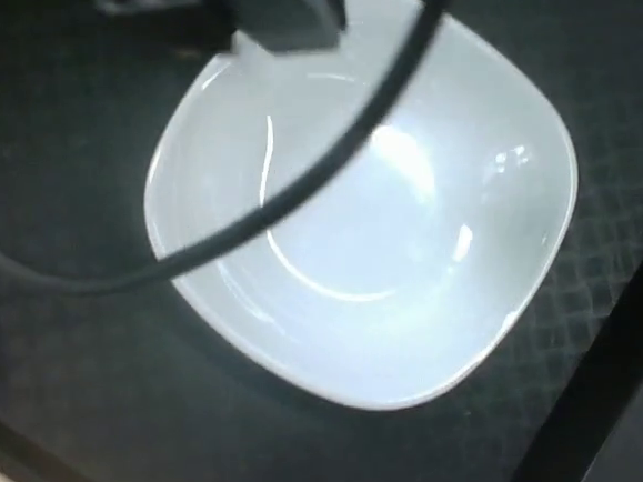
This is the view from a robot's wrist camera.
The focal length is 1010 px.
camera to the surface at 524,390 distance pls
Options: 8in | 3in | 5in | 14in
14in
How far into the scene is the surface at 371,343, counting from the camera?
Options: 39in | 23in | 13in
13in
how far the surface at 111,280 from the surface at 54,212
Options: 1in | 3in | 2in
1in
Please give distance of the surface at 540,429 from the surface at 325,449.
Options: 2in | 11in | 6in | 3in
3in
How far do you reckon the surface at 371,343 is from the surface at 463,435?
Options: 2in | 1in
2in
depth of the surface at 540,429
Options: 3in | 14in | 7in | 27in
14in
Depth reading at the surface at 325,449?
Options: 4in | 8in | 3in | 14in
14in
